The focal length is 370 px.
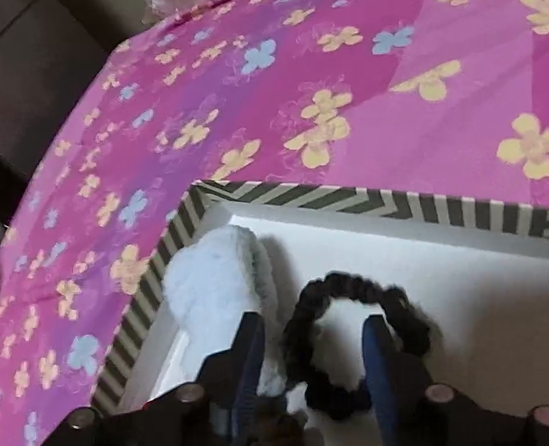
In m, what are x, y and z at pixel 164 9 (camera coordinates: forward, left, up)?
(0.606, 0.225, 0.417)

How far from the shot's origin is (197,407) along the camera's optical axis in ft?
0.244

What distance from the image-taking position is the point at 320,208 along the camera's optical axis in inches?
6.69

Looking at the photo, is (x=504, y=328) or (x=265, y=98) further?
(x=265, y=98)

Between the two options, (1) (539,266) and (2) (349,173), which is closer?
(1) (539,266)

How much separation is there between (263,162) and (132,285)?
12.9 cm

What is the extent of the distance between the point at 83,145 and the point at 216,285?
0.463 meters

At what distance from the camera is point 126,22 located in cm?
133.1

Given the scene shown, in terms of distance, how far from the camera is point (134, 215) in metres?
0.305

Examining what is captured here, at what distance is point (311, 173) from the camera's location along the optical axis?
8.28 inches

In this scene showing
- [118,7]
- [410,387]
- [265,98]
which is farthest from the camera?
[118,7]

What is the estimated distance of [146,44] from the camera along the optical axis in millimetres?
577

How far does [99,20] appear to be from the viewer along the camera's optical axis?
1332mm

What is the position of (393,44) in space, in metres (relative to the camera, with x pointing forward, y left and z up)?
(0.249, -0.090, 0.140)

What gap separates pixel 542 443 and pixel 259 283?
0.418 feet

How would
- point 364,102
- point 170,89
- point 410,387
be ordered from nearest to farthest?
point 410,387 → point 364,102 → point 170,89

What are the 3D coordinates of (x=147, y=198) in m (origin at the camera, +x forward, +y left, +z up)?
(0.308, 0.113, 0.022)

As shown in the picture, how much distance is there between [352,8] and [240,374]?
35.0 cm

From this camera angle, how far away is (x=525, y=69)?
15.7 cm

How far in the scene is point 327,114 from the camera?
0.789 feet

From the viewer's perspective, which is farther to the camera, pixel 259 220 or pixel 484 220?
pixel 259 220

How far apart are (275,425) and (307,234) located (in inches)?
3.79

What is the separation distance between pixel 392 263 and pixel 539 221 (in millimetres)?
69
